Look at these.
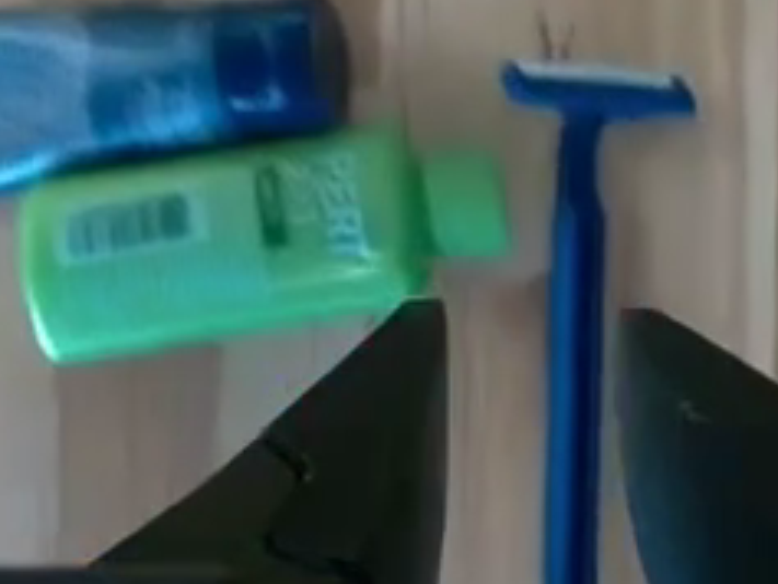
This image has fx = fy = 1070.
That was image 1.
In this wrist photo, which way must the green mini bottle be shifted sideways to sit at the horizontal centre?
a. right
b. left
a. right
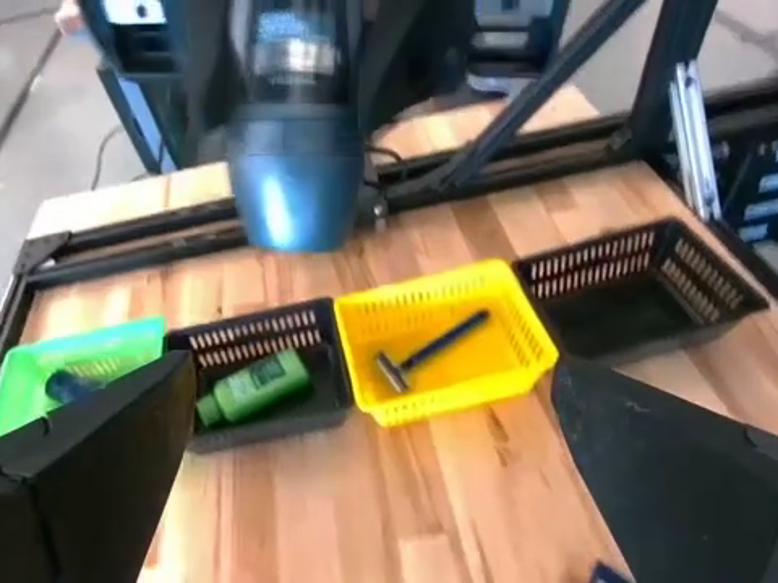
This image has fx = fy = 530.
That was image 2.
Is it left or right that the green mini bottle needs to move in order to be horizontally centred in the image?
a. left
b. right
b. right
